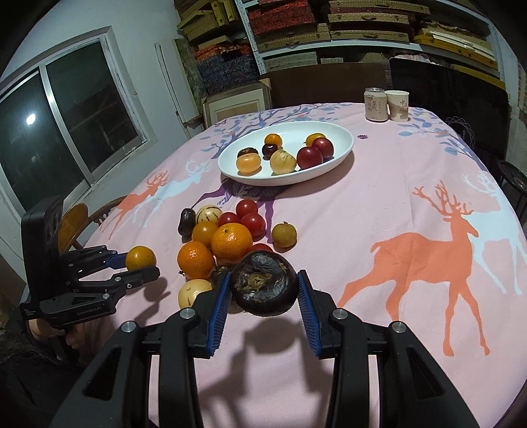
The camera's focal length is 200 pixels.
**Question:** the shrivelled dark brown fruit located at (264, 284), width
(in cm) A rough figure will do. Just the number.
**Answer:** 4

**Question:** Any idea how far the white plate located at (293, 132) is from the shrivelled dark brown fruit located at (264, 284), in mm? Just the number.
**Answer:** 415

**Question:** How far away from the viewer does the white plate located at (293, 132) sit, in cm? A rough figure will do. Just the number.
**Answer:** 44

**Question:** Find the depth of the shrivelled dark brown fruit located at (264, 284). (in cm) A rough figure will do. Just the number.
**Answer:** 11

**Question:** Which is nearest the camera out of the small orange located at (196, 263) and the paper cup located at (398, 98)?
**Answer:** small orange

